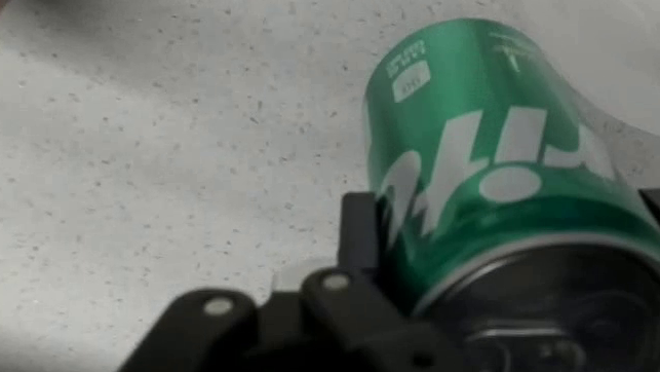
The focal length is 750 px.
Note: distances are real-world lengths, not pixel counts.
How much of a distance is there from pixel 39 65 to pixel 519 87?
257 mm

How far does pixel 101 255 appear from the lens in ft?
1.352

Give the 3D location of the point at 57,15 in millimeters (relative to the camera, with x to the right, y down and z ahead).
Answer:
(-119, -75, 334)

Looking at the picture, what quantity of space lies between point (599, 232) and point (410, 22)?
222 mm

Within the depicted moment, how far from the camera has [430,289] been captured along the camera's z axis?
0.127 m

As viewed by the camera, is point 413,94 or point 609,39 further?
point 609,39

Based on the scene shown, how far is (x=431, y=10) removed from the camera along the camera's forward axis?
32.8cm

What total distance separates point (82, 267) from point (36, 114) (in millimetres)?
95

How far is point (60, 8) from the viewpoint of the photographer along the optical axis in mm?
332

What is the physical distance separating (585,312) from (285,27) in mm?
233

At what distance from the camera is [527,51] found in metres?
0.183

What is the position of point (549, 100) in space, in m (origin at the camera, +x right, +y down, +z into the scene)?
(0.047, -0.019, 0.160)

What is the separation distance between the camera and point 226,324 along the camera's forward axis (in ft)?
0.373

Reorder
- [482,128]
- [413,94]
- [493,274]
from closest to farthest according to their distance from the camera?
[493,274] < [482,128] < [413,94]

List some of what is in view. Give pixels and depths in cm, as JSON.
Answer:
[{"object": "lid", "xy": [585, 294], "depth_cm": 12.9}]

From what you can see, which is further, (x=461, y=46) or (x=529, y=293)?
(x=461, y=46)

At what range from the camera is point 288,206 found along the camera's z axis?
1.283ft

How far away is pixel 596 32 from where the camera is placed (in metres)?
0.293
